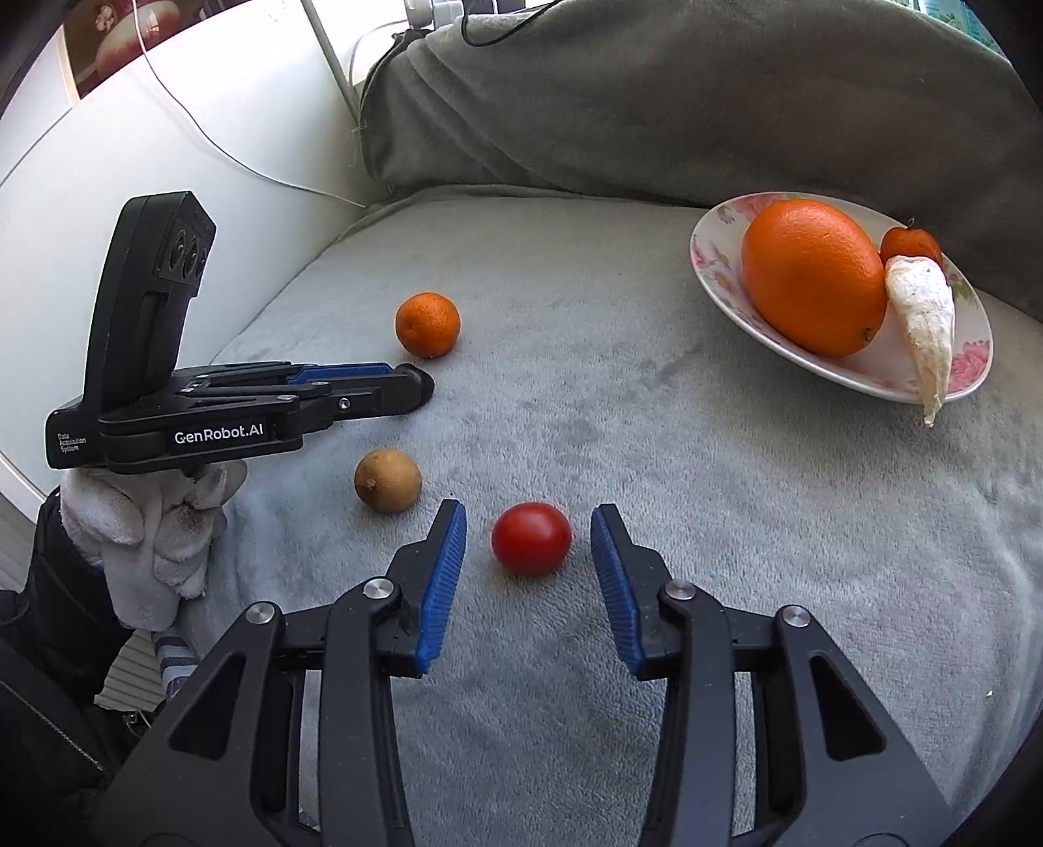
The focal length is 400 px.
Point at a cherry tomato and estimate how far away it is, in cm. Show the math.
Location: (530, 539)
Edge pixels: (491, 533), (570, 545)
Apparent size = sqrt((570 - 491)^2 + (545 - 533)^2) = 80 px
Actual size: about 2.5 cm
Distance = focal length * actual size / apparent size = 400 * 2.5 / 80 = 12.5 cm
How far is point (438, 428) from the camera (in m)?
0.18
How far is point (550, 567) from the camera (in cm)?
11.8
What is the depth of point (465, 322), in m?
0.23
